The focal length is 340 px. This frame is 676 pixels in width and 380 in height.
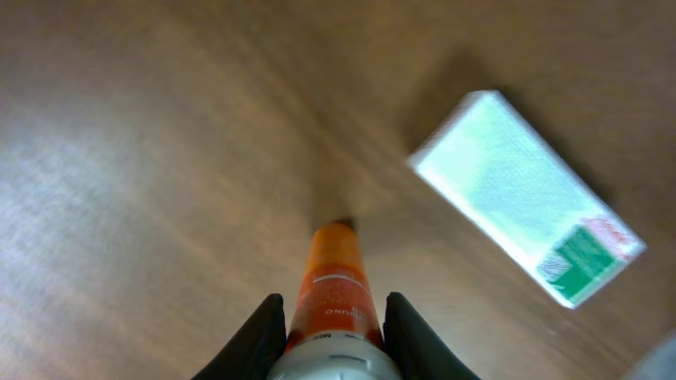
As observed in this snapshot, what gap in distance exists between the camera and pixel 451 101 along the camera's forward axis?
0.191 metres

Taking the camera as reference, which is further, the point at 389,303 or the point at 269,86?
the point at 269,86

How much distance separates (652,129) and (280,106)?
0.211 metres

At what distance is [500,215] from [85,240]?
243 mm

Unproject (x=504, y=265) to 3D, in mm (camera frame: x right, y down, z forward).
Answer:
(102, 46, 210)

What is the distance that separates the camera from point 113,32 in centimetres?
18.6

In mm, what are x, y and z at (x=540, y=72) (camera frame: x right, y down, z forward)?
(111, -66, 188)

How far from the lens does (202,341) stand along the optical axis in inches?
8.81

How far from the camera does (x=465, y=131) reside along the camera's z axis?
0.549 ft

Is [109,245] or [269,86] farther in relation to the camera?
[109,245]

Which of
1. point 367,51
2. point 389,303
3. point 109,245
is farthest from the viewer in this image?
point 109,245

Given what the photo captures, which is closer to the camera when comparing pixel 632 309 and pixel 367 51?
pixel 367 51

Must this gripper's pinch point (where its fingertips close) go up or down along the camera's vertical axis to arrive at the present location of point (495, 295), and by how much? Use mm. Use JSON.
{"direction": "down", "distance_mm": 32}

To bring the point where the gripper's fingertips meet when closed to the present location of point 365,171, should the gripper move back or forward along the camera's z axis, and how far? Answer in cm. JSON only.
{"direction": "forward", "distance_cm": 10.4}

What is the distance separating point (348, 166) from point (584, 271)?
141 mm

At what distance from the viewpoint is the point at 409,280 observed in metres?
0.213

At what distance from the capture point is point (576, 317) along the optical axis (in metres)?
0.216

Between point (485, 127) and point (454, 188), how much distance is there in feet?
0.109

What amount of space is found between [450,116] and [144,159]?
0.179m

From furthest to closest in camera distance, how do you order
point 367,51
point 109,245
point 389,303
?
point 109,245 → point 367,51 → point 389,303

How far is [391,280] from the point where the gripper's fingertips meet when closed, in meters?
0.124

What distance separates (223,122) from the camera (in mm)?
195

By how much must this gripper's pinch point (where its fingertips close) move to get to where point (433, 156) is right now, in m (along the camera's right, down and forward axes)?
(0.048, -0.051, 0.075)

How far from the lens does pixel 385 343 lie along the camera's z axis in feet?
0.281

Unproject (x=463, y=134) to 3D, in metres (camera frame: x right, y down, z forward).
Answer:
(0.061, -0.028, 0.168)

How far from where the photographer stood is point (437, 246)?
0.683ft

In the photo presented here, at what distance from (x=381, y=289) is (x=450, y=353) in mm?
154
